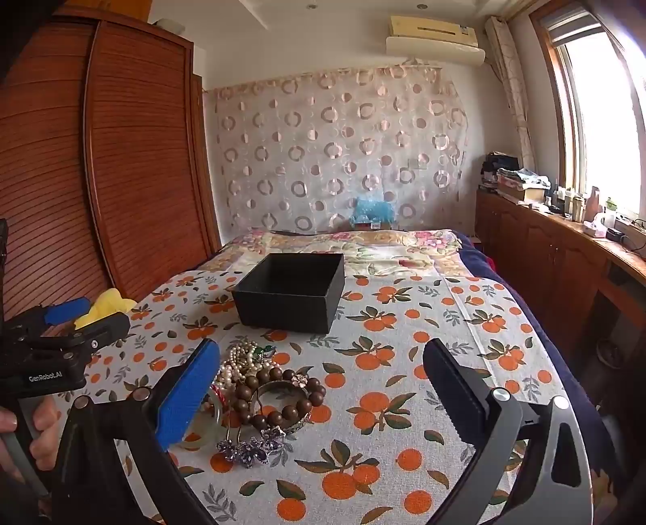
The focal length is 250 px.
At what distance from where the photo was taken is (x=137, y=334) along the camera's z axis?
32.1 cm

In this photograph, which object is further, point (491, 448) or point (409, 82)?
point (409, 82)

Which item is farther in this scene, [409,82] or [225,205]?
[225,205]

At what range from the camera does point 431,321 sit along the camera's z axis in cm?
30.5

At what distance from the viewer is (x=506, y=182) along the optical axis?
52.79 inches

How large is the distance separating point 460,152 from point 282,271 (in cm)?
210.8

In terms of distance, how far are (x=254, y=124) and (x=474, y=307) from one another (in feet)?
7.527

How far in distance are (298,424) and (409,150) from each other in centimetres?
216.6

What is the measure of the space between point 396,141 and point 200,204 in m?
1.614

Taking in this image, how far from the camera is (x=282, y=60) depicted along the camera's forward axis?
1639 mm

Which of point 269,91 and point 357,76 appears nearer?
point 357,76

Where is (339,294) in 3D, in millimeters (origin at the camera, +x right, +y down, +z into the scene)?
(26, 32, 357)

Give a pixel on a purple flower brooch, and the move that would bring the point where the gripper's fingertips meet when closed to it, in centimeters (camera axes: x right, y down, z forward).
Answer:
(252,446), offset (-5.7, 10.5, 3.1)

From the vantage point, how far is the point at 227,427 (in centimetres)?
19.0

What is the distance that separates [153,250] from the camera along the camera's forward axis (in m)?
0.976

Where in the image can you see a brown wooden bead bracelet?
[279,398]

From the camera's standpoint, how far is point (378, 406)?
20.4 centimetres

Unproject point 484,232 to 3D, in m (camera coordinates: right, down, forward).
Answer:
(1.417, -0.344, 1.814)

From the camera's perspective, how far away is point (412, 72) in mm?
1507
